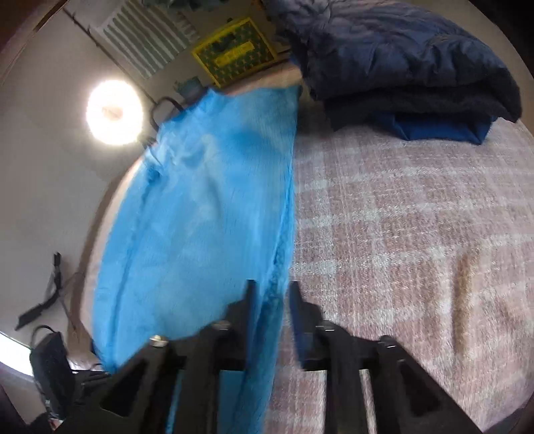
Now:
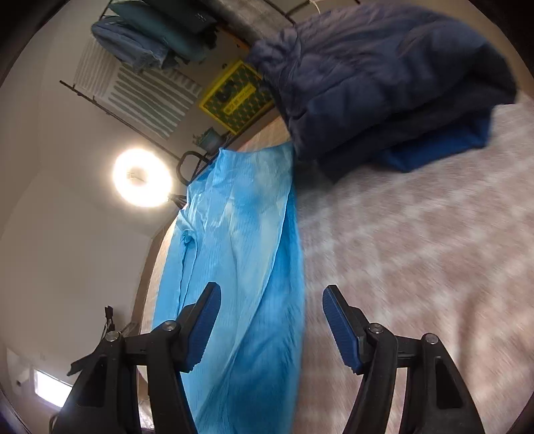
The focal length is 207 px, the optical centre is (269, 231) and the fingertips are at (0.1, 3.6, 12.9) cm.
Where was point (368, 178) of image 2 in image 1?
[368, 136]
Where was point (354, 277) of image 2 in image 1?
[348, 217]
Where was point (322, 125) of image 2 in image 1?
[348, 68]
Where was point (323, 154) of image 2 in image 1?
[336, 96]
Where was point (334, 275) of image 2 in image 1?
[326, 213]
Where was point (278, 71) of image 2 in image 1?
[304, 23]
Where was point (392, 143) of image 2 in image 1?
[400, 109]
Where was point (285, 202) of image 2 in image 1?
[281, 139]
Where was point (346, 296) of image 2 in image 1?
[338, 234]
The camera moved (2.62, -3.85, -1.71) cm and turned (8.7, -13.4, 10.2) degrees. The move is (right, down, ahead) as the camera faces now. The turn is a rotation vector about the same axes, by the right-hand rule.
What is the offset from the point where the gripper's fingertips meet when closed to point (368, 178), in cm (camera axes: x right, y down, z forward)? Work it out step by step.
Match in image 1: (368, 136)
Lens distortion: too large to triangulate
Depth by eye: about 17.8 cm
Right of the camera: about 9.5 cm
Down from the camera: about -5.1 cm
From the fingertips = (right, down, depth) - fingertips = (9.5, -5.1, 17.8) - (0.1, 3.6, 12.9) = (9.4, -8.7, 4.9) cm
Between the fingers? no
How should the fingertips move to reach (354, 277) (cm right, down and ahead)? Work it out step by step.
Match in image 1: (348, 217)
Lens distortion: small
Corrected for the turn = (348, 217) rotated by (-8.7, 13.4, -10.2) degrees = (408, 228)
Parallax in x = 408 - 354 = 54 px
Pixels from centre = 408 - 269 = 139 px
Depth = (focal length * move right - pixels from centre * move ahead) / parallax = (207 * 2.62 - 139 * (-1.71)) / 54 = (542.34 - (-237.69)) / 54 = 780.03 / 54 = 14.4 cm
Right of the camera: about 6.4 cm
Down from the camera: about 3.4 cm
From the fingertips = (right, down, depth) - fingertips = (6.4, 3.4, 14.4) - (0.1, 3.6, 12.9) = (6.3, -0.2, 1.5) cm
Between the fingers? no
